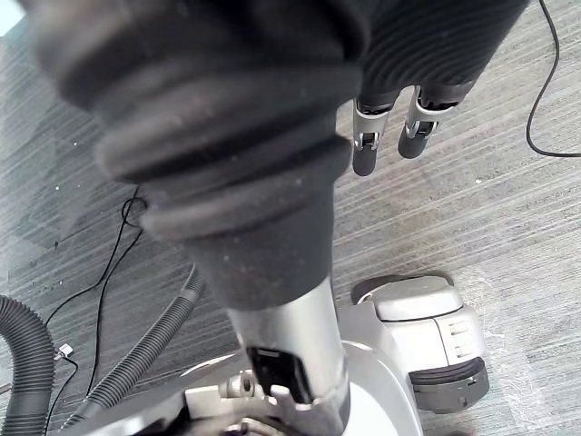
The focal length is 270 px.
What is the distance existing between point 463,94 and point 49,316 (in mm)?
1147

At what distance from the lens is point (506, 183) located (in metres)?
0.542

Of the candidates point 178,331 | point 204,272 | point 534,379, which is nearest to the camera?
point 204,272

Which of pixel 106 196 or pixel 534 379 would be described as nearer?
pixel 534 379

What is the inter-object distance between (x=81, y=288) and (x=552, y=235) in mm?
1181

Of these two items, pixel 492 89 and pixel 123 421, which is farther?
pixel 492 89

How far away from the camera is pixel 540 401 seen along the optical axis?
478 millimetres

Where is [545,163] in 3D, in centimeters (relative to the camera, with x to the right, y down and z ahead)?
(50.8, -13.1, 52.8)

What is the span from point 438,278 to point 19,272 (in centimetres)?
126.8

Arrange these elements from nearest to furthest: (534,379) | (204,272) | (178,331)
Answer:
(204,272) < (534,379) < (178,331)

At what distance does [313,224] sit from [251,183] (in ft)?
0.057

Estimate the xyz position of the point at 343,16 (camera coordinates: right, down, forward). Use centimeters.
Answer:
(1.2, -4.4, 5.7)

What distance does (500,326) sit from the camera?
511mm

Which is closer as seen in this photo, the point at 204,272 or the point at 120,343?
the point at 204,272

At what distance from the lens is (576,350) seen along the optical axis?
47.5 centimetres

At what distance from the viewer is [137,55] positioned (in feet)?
0.139

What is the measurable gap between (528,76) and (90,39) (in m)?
0.801

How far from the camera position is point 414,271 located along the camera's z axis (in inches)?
22.26

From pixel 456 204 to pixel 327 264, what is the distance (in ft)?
1.977

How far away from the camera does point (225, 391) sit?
9.7 cm

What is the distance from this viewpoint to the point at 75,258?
0.858m

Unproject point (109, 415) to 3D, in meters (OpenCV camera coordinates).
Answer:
(-0.048, 0.051, 0.074)

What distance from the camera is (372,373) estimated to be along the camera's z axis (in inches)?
8.07
